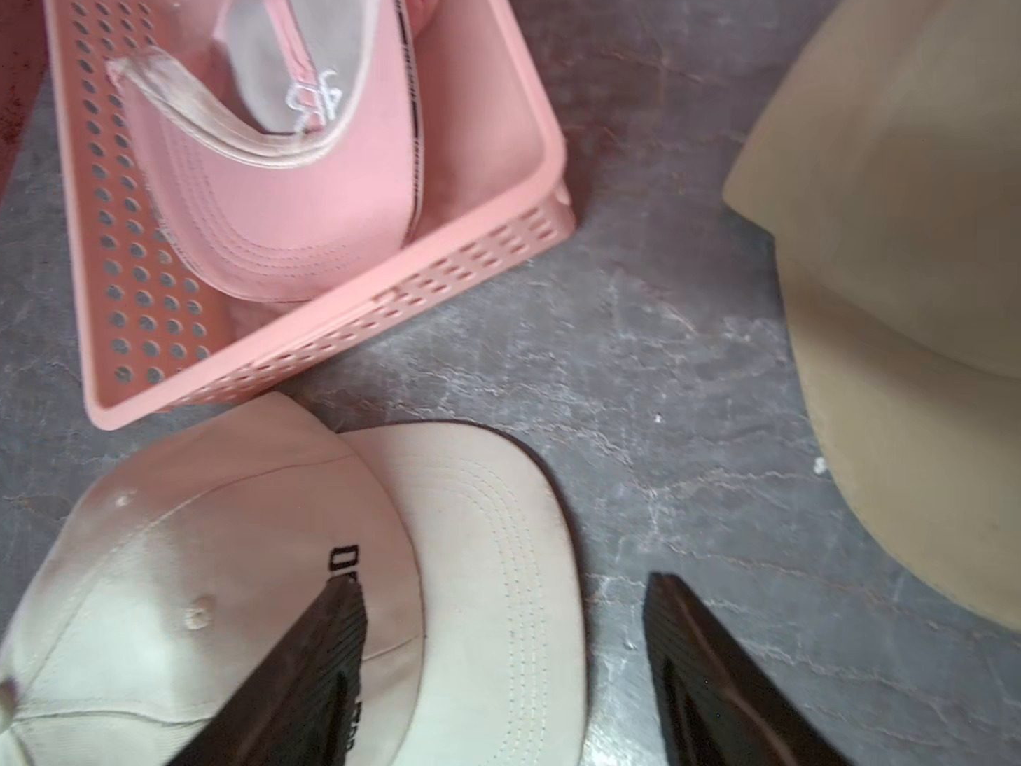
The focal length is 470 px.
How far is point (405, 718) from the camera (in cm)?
21.7
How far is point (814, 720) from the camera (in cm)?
18.8
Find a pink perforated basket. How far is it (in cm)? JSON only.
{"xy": [167, 356], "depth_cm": 27.3}
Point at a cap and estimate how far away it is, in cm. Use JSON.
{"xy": [209, 536], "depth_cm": 18.4}
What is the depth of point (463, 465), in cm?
24.7
